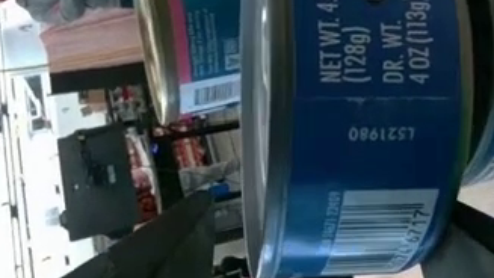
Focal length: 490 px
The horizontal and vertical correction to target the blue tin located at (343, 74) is 2 mm right and 36 mm up.
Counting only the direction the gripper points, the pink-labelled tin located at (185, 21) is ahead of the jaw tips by 95 mm.
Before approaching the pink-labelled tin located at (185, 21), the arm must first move 44 mm left and 28 mm up.
